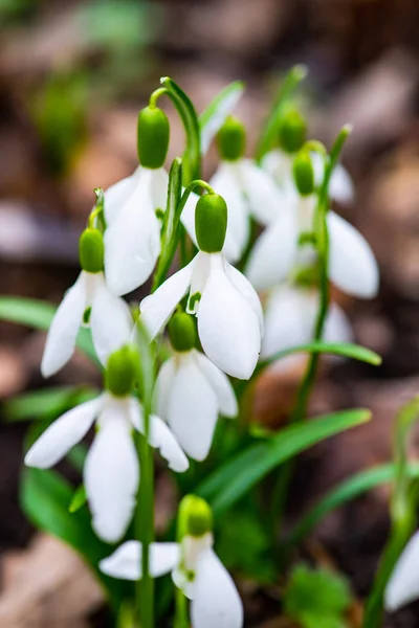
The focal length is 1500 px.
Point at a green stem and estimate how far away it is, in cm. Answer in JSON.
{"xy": [318, 324], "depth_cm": 29.4}
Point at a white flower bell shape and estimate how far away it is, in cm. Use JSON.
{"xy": [107, 453], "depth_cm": 24.1}
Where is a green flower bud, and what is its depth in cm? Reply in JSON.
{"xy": [152, 137], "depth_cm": 26.0}
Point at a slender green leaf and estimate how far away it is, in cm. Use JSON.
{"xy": [272, 457], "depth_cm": 28.8}
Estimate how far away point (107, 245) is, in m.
0.255
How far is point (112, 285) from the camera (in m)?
0.252
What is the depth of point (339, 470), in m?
0.393
